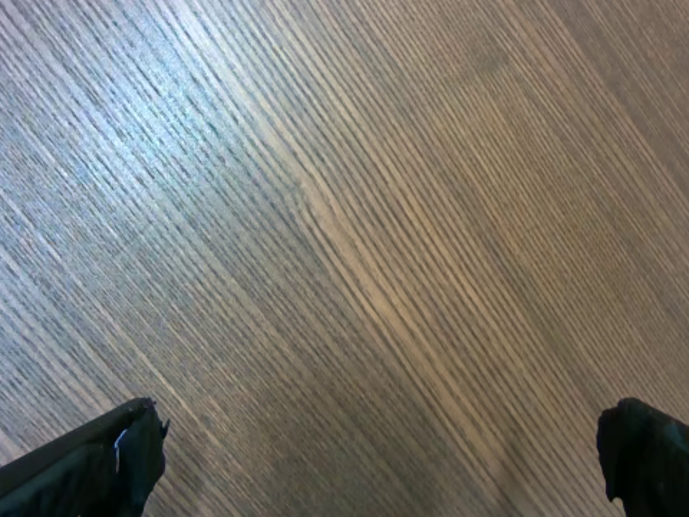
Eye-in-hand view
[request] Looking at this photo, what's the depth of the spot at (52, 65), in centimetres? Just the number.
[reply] 13.9
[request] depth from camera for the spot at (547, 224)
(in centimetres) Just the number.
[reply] 16.7
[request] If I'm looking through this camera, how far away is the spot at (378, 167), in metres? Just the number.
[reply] 0.156
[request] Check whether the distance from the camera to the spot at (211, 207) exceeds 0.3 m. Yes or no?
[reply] No
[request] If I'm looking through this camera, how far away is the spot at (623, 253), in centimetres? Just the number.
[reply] 17.2
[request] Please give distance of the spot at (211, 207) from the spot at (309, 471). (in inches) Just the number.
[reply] 3.3
